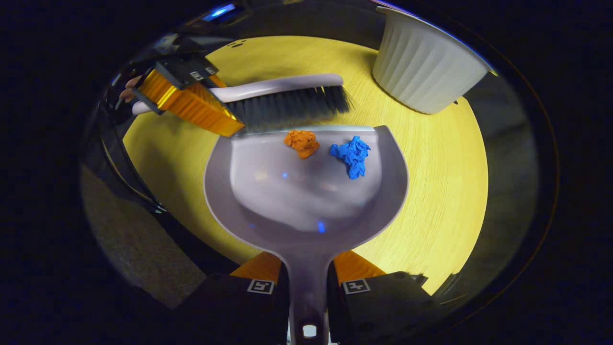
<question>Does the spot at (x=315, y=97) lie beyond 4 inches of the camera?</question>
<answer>Yep</answer>
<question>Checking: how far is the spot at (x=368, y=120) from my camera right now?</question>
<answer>8.3 inches</answer>
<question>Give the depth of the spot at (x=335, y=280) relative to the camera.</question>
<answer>3.0 inches</answer>
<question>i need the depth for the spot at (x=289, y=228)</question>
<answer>6.2 inches</answer>
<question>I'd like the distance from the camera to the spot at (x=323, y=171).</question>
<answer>7.0 inches</answer>
